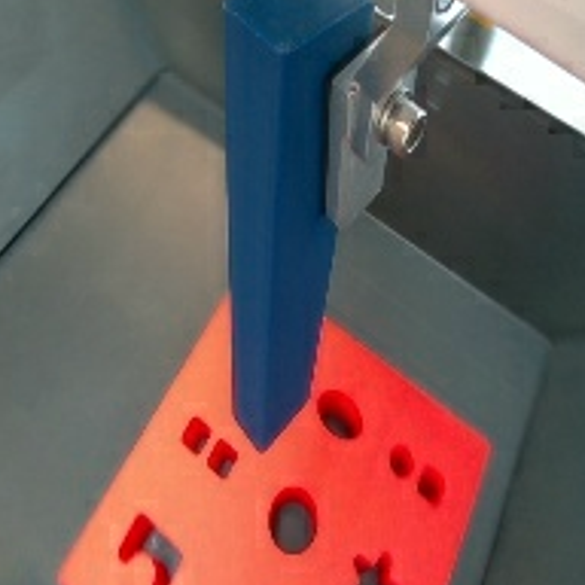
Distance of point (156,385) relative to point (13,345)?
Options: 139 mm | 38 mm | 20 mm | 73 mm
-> 139 mm
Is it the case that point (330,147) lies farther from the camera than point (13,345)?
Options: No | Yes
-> No
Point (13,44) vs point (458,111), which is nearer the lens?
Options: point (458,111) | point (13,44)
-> point (458,111)
